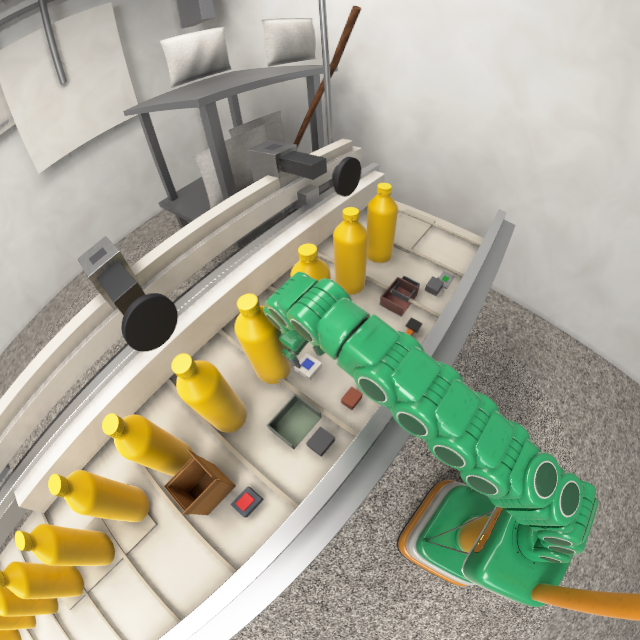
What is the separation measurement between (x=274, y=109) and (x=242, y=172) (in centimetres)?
124.3

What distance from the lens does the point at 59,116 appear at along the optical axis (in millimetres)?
1509

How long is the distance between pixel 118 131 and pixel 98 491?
3352 mm

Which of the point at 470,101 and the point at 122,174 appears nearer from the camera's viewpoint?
the point at 470,101

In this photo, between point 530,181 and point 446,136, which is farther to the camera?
point 446,136

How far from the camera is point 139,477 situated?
69.2 cm

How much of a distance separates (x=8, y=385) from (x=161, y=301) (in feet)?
10.199

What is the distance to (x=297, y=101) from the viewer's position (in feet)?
6.642

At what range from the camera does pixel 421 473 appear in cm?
138.4

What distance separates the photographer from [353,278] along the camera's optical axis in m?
0.993

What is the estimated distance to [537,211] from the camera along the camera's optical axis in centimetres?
145.9

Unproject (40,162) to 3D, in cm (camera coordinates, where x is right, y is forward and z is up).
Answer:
(-254.8, 160.0, 143.6)

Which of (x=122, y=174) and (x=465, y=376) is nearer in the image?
(x=465, y=376)

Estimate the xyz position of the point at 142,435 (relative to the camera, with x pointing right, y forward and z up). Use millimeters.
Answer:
(-382, 534, -248)

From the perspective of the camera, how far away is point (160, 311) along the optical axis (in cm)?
59.1

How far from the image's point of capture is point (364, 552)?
3.799 feet

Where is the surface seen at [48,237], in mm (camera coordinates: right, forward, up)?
(-2834, 2133, 861)

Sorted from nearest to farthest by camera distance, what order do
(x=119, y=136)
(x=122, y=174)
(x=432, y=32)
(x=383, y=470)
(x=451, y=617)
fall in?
(x=383, y=470), (x=451, y=617), (x=432, y=32), (x=119, y=136), (x=122, y=174)

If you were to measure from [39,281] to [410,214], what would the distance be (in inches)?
141.70

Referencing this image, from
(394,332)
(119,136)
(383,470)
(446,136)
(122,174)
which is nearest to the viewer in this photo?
(394,332)

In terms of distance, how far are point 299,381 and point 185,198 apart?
1.814 metres

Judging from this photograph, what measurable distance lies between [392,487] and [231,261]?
1.318 m

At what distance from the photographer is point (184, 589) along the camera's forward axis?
1.641 feet
